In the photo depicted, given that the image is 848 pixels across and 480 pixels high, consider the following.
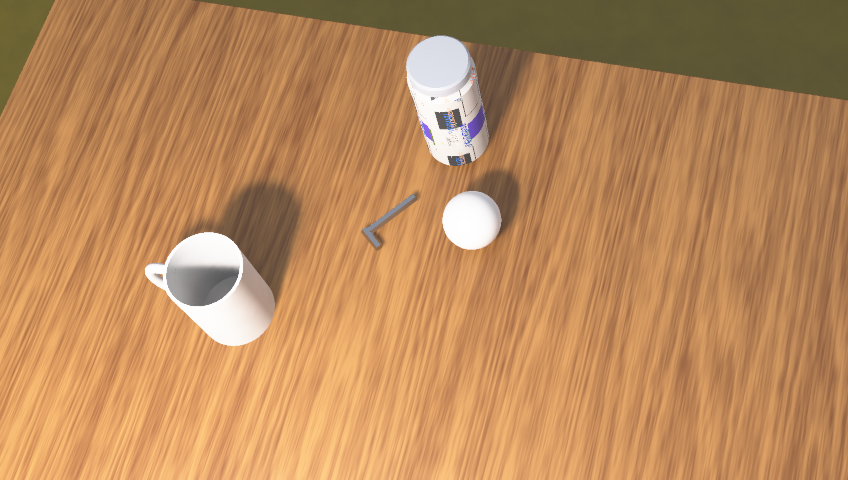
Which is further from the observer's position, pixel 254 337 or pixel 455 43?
pixel 254 337

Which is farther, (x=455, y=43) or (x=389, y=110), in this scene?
(x=389, y=110)

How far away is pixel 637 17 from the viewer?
2.015 metres

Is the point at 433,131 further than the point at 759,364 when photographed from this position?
Yes

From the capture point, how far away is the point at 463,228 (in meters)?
1.035

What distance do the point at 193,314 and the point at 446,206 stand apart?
258 millimetres

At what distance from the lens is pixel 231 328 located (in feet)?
3.395

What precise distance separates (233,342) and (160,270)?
0.343 feet

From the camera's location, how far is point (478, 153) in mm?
1106

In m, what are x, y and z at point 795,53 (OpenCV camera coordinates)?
(0.655, -0.329, 1.936)

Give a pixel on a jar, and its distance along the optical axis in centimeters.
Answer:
[448,100], 99.9 centimeters

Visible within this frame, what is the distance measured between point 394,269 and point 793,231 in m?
0.383

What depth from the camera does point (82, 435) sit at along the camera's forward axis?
106.5cm

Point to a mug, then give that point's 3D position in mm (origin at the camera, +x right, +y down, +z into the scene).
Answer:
(210, 280), at (-212, 40, 1089)

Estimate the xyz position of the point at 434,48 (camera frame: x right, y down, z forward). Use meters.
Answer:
(0.010, -0.175, 1.002)

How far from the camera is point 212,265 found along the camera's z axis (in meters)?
1.070

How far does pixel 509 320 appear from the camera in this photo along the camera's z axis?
3.427 feet

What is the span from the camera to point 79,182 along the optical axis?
1.182 m

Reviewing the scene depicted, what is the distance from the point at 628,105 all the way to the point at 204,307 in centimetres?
46.9
